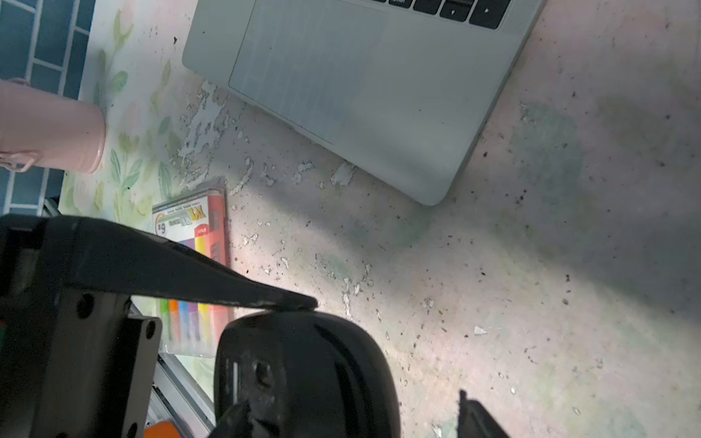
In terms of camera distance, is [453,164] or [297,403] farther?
[453,164]

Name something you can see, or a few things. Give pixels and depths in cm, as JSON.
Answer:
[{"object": "pink pen cup", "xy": [39, 129], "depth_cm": 41.0}]

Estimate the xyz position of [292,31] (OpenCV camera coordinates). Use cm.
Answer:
(-4.4, -13.5, 26.6)

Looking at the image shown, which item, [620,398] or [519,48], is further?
[519,48]

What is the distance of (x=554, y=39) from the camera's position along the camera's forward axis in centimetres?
17.9

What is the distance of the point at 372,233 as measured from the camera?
23.3cm

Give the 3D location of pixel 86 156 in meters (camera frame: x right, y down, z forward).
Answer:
(-0.354, -0.078, 0.459)

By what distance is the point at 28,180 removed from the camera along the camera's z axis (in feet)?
1.81

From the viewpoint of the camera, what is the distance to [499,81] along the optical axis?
187 millimetres

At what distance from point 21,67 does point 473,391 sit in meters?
0.68

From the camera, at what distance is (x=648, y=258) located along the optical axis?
15.6 centimetres

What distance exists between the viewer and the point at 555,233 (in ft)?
0.58

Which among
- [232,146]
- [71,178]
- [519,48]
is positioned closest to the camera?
[519,48]

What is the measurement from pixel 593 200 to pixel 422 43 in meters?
0.12

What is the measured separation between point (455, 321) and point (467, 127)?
103mm

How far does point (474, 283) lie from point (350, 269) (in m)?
0.08

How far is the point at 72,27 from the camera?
0.51 metres

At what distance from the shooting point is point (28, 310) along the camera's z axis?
3.71 inches
